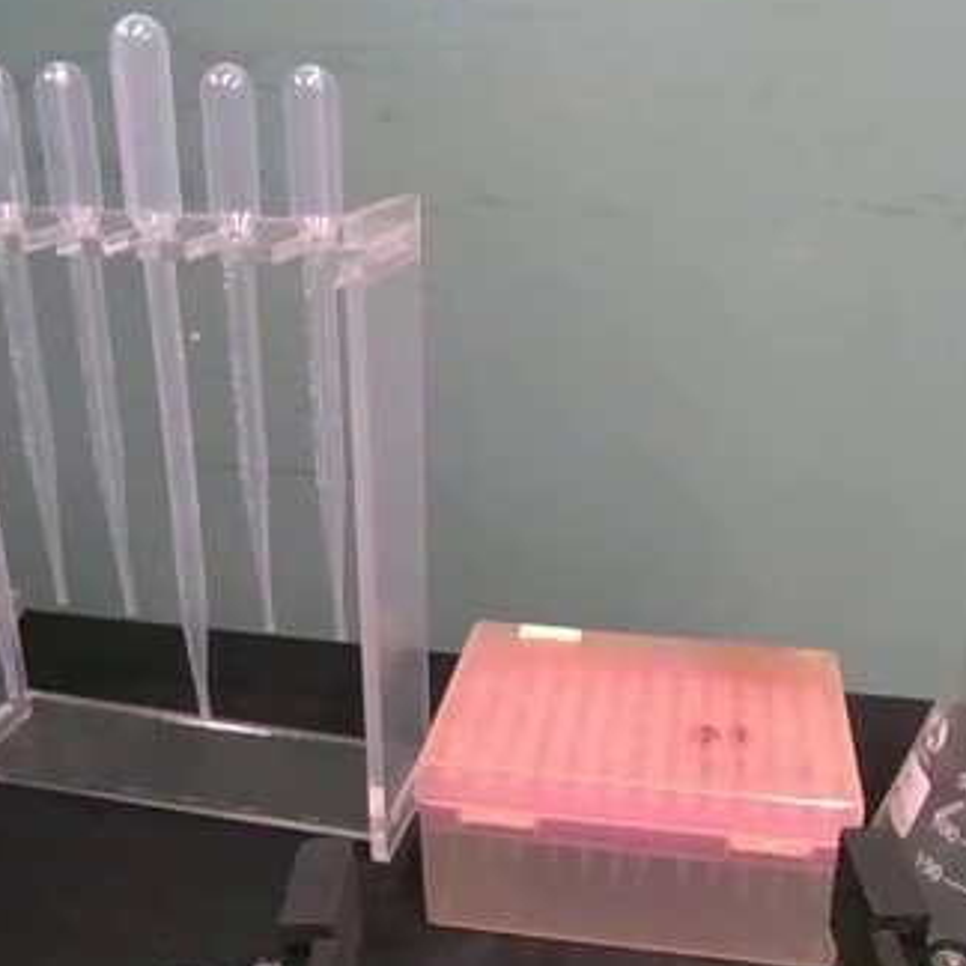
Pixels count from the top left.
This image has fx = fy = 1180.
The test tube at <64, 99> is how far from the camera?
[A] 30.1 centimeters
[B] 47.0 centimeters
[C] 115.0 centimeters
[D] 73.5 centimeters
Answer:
A
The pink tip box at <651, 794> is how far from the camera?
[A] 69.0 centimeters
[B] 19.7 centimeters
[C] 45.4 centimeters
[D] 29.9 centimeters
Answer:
D
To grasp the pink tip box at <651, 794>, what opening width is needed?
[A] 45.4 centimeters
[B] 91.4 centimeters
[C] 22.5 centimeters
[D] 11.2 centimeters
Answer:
D
